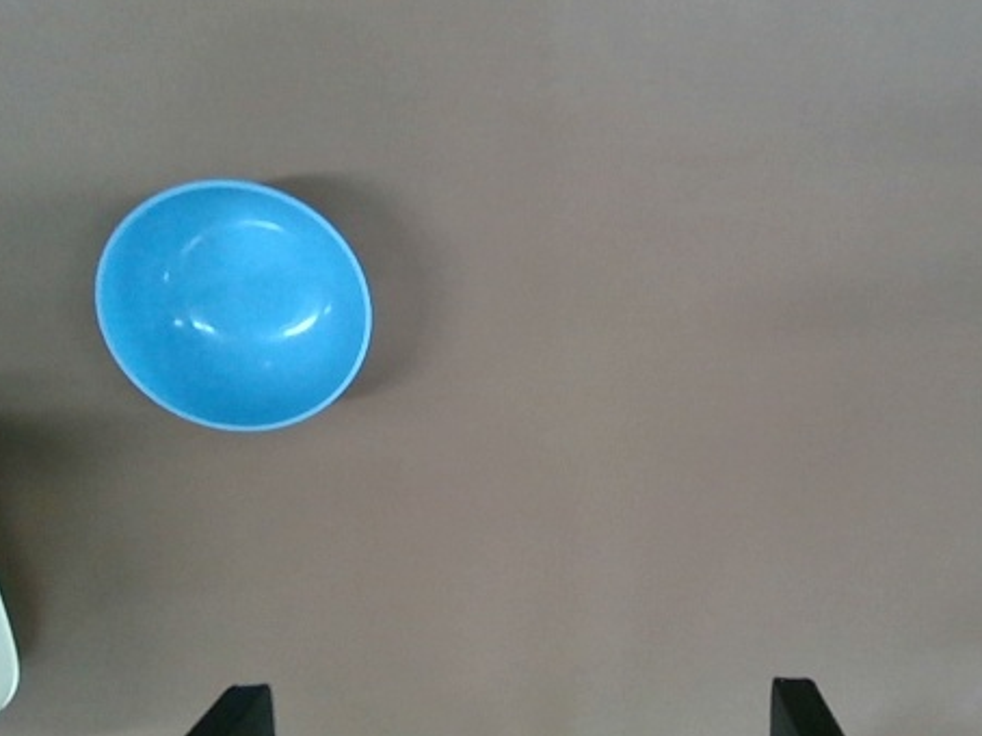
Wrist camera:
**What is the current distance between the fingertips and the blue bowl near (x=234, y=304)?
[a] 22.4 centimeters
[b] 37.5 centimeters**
b

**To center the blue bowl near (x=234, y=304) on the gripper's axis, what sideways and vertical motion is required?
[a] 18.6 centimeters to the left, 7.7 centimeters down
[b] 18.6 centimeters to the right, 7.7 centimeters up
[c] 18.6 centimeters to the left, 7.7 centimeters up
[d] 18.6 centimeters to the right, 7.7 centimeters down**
c

